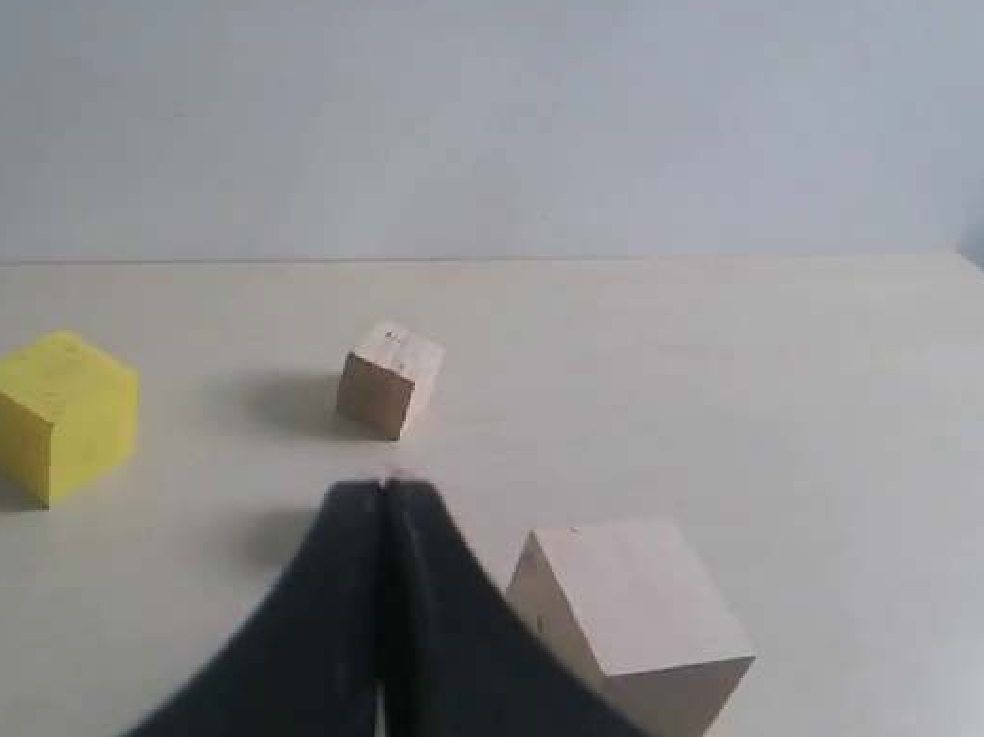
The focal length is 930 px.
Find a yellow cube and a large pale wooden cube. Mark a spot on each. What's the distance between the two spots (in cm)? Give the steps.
Yellow cube: at (55, 415), depth ≈ 47.4 cm
Large pale wooden cube: at (632, 618), depth ≈ 41.3 cm
Gap across the image ≈ 28.7 cm
Depth gap = 47.4 − 41.3 = 6.1 cm
Total distance = √(gap across the image² + depth gap²) = √(28.7² + 6.1²) = 29.3 cm
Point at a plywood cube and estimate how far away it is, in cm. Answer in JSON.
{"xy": [389, 376], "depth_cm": 58.2}
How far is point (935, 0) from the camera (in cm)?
79.8
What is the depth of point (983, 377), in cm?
81.3
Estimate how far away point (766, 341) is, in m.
0.794
